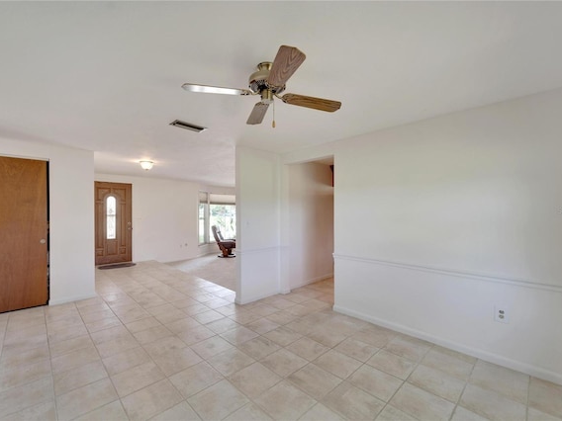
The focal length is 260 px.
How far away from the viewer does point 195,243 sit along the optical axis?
805cm

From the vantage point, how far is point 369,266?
325cm

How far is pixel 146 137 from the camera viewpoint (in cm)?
333

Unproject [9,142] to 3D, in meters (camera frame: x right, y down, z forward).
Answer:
(-3.66, -0.91, 3.41)

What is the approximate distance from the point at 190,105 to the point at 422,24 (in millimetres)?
1834

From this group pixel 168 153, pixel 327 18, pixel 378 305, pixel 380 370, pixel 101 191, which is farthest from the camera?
pixel 101 191

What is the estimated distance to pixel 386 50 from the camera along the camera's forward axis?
62.5 inches

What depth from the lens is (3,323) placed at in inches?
121

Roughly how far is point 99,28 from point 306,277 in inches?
174

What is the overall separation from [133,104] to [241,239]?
220 centimetres

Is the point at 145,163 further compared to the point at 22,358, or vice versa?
the point at 145,163

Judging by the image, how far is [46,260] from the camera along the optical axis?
12.2ft

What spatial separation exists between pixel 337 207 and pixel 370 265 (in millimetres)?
864

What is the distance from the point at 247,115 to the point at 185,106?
0.59 meters

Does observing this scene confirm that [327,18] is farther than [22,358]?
No

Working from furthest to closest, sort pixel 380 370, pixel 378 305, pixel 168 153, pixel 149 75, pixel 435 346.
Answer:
pixel 168 153
pixel 378 305
pixel 435 346
pixel 380 370
pixel 149 75

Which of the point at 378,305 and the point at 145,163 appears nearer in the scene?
the point at 378,305

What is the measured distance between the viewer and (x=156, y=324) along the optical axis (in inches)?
122

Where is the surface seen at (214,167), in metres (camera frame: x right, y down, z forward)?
(-1.43, -0.92, 5.50)

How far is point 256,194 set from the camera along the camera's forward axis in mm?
4052

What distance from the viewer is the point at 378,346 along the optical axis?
2649mm

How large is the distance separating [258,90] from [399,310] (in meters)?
2.78

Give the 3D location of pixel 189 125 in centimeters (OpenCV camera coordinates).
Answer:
(-102, -95, 286)
